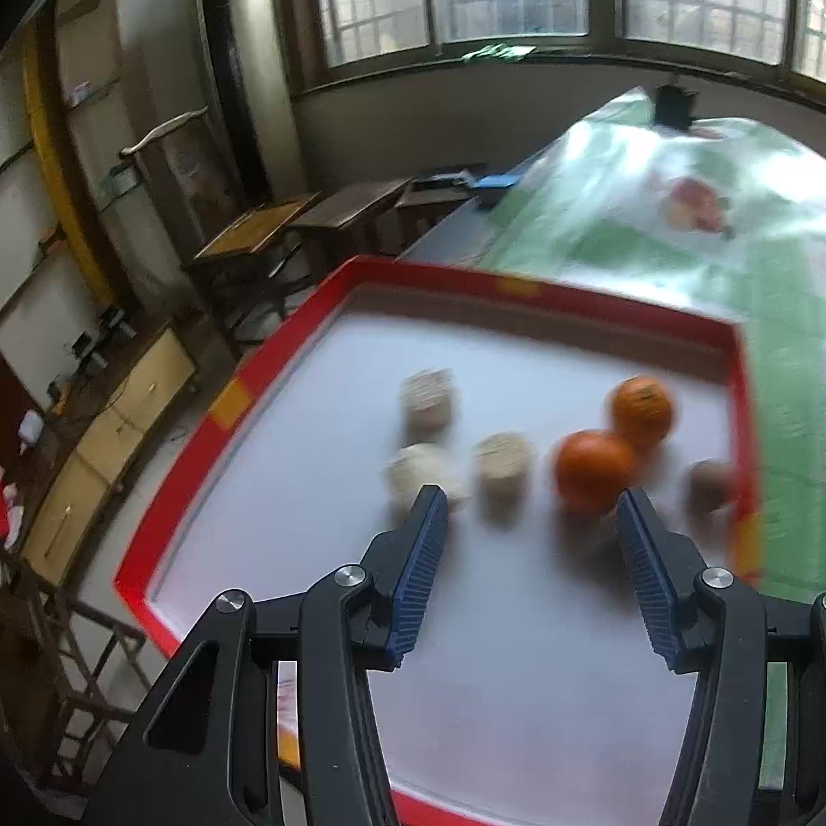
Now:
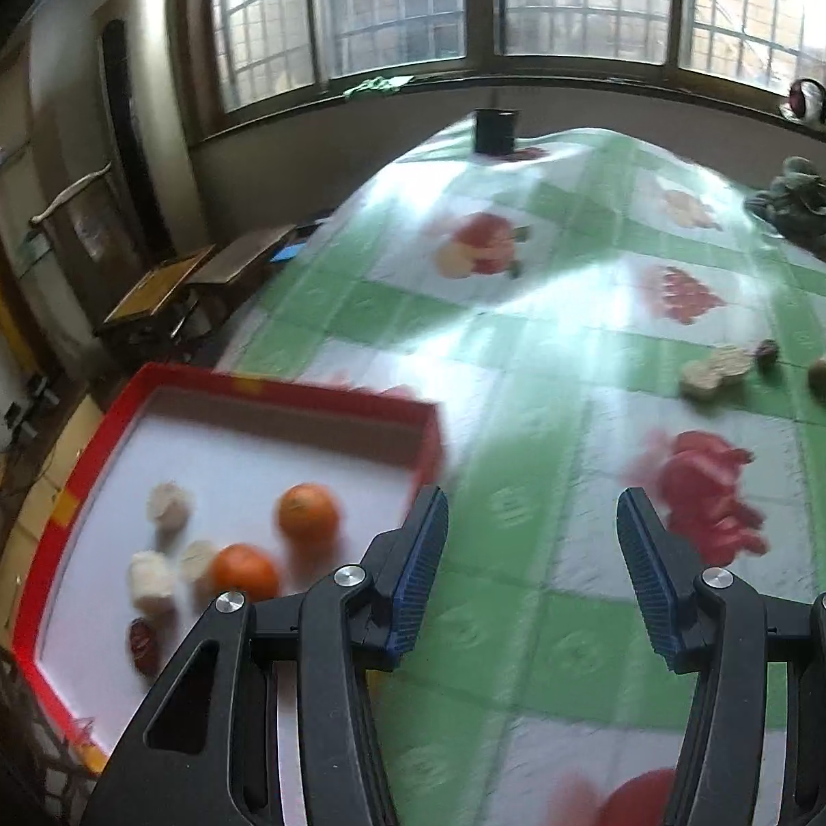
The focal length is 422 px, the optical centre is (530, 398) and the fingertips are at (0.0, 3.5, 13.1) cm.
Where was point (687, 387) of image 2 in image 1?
out of view
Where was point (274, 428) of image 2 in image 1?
[544, 333]
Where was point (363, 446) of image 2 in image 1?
[657, 358]
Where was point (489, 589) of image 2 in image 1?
[790, 486]
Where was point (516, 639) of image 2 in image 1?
[815, 528]
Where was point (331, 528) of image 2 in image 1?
[664, 430]
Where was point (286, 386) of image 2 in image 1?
[571, 290]
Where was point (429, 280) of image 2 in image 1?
[659, 228]
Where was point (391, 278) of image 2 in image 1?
[624, 219]
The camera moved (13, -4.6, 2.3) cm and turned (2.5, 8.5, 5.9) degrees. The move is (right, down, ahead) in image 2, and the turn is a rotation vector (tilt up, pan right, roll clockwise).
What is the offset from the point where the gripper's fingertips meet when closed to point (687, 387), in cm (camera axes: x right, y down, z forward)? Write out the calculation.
Same point in image 1: out of view, so can't triangulate
Depth ≈ 25.8 cm
Right of the camera ≈ 10.1 cm
Down from the camera ≈ -0.8 cm
Offset = (right, down, depth) − fingertips = (10.1, -0.8, 25.8) − (0.0, 3.5, 13.1) = (10.1, -4.3, 12.7) cm
Would closing now pinch that exact spot? no
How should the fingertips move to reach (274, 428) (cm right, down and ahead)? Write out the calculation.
Same point in image 1: (544, 333)
Lens distortion: too large to triangulate
Depth ≈ 22.7 cm
Right of the camera ≈ -16.0 cm
Down from the camera ≈ 1.8 cm
Offset = (right, down, depth) − fingertips = (-16.0, 1.8, 22.7) − (0.0, 3.5, 13.1) = (-16.0, -1.7, 9.6) cm
Would closing now pinch that exact spot? no
